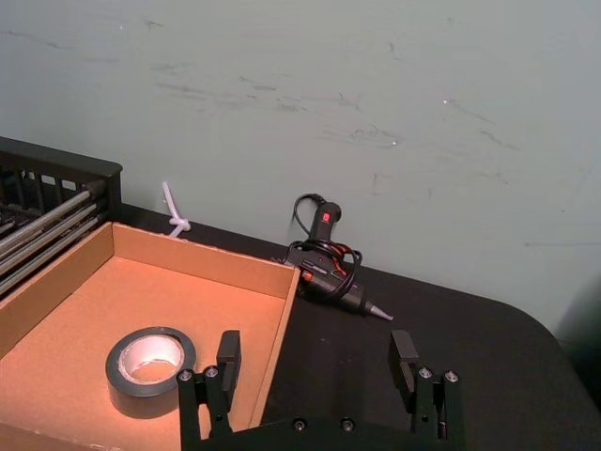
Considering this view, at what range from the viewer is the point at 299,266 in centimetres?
37.1

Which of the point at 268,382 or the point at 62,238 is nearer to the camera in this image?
the point at 268,382

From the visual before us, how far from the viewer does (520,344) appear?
381 millimetres

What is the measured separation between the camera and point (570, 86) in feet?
1.10

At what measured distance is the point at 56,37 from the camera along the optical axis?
1.351ft

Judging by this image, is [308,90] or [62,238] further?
[308,90]

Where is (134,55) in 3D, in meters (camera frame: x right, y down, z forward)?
(-0.185, -0.192, 0.403)

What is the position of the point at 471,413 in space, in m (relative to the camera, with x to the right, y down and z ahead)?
(0.138, 0.149, 0.298)

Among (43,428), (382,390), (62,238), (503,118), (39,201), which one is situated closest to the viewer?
(43,428)

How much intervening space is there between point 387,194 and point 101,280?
0.31 meters

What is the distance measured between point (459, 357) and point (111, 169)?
0.39 meters

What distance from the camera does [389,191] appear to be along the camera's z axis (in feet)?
1.35

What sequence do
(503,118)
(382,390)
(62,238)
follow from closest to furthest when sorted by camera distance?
(382,390) < (62,238) < (503,118)

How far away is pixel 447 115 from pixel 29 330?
16.33 inches

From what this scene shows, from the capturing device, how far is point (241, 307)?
0.35 meters

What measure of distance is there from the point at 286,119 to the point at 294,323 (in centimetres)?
21.4

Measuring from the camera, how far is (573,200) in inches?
14.89

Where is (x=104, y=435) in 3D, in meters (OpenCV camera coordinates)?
(-0.127, 0.131, 0.234)

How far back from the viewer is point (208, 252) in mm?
367

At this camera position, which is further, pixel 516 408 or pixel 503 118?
pixel 503 118

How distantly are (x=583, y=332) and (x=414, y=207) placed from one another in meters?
0.27

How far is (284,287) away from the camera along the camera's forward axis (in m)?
0.37

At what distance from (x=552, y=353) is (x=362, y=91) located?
33.1cm
